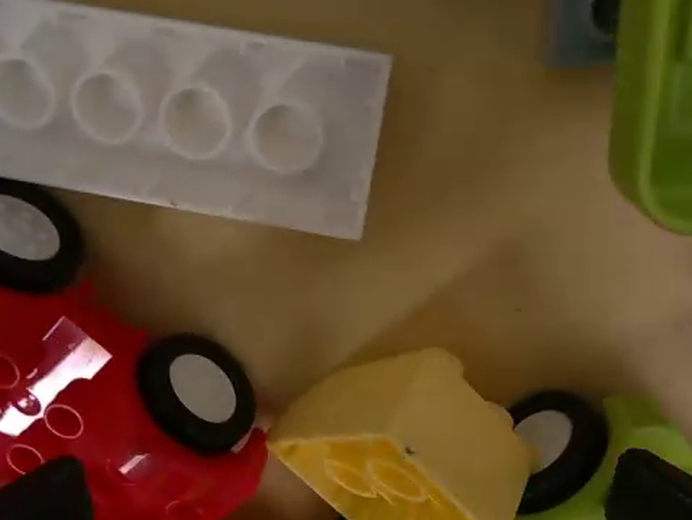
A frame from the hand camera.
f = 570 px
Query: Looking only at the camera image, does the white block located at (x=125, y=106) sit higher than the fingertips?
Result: yes
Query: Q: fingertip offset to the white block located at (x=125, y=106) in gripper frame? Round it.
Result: 2 inches to the left, 2 inches up and 1 inch forward
